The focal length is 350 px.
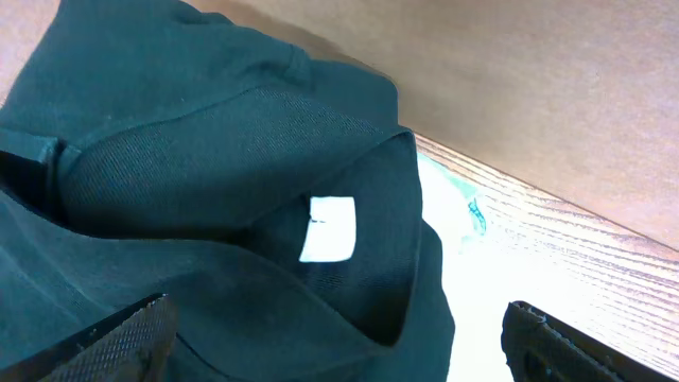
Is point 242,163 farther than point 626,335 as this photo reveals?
No

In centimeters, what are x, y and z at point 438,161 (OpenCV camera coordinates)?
(8.9, -2.7, 31.3)

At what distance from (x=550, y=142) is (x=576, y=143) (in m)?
0.016

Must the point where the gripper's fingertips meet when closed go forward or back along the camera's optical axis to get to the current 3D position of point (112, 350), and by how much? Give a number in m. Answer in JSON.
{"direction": "back", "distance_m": 0.025}

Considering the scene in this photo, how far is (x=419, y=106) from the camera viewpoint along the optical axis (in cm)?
26.9

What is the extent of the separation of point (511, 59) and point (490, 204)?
0.502 ft

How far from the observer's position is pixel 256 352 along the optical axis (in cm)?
14.5

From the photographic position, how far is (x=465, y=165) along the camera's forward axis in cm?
31.1

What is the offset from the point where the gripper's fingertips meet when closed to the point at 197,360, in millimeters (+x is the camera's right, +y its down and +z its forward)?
(-58, 36, 46)

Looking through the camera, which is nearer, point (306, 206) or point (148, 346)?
point (148, 346)

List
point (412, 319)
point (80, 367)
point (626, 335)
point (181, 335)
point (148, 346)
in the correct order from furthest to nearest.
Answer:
1. point (626, 335)
2. point (412, 319)
3. point (181, 335)
4. point (148, 346)
5. point (80, 367)

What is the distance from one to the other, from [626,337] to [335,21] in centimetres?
32.1

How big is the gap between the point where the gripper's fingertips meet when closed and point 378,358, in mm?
93

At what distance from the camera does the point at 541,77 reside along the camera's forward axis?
0.584 feet

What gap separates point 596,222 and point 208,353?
31.6 centimetres

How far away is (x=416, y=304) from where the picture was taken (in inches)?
7.09

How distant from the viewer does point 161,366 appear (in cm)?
9.0

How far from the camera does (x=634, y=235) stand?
11.35 inches

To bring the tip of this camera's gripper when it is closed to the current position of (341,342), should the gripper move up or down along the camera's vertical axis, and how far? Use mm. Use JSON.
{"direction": "down", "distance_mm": 32}

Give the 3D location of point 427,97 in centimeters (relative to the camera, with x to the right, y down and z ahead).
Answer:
(6.3, -6.9, 25.1)

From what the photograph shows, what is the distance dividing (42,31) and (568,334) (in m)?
0.489

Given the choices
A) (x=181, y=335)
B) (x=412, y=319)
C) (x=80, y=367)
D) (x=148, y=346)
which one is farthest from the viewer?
(x=412, y=319)

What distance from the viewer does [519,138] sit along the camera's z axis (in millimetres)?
242

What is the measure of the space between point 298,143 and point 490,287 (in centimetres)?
21.0

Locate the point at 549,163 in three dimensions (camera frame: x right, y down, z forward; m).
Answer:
(0.155, -0.021, 0.255)

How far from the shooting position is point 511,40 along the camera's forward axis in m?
0.165
